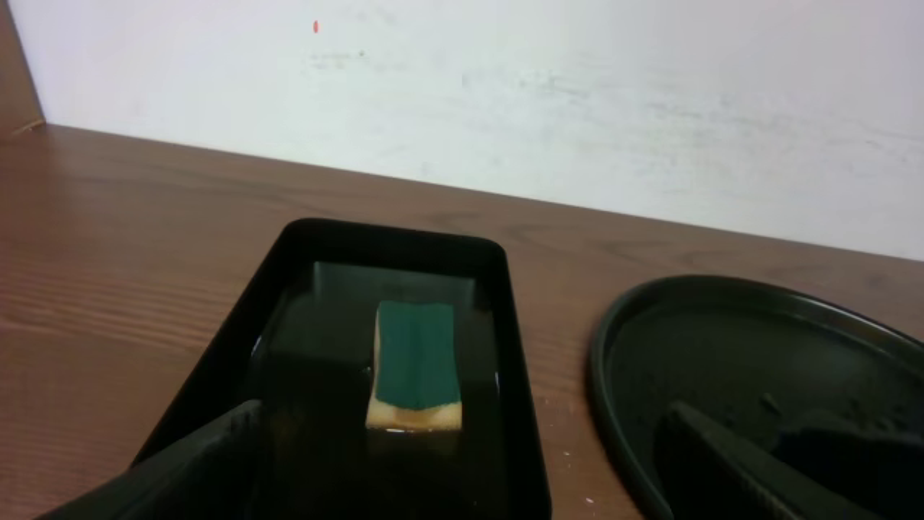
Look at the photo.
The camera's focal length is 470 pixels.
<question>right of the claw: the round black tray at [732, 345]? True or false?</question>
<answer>True</answer>
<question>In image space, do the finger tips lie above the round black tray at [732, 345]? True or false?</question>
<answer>False.</answer>
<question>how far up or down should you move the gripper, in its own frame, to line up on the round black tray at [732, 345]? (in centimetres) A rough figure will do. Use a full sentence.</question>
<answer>The TCP, moving up or down in gripper coordinates to center on the round black tray at [732, 345], needs to go 17 centimetres down.</answer>
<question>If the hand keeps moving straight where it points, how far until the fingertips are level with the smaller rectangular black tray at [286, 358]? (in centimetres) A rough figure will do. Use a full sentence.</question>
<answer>For the fingertips to be even with the smaller rectangular black tray at [286, 358], the arm must advance 18 centimetres.</answer>
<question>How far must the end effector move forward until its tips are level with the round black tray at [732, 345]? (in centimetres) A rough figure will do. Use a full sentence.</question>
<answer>Along the gripper's pointing direction, the round black tray at [732, 345] lies ahead of the fingertips by 25 centimetres.</answer>
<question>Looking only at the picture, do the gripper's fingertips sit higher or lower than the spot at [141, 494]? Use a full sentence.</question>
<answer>In the picture, the gripper's fingertips appear higher than the spot at [141, 494].</answer>
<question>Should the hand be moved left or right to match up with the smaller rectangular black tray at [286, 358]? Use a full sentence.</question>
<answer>Relative to the end effector, the smaller rectangular black tray at [286, 358] falls on the left.</answer>
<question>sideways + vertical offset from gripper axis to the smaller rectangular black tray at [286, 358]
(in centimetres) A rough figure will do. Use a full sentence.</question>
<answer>Aligning the claw with the smaller rectangular black tray at [286, 358] in the gripper's frame takes 12 centimetres to the left and 12 centimetres down.</answer>
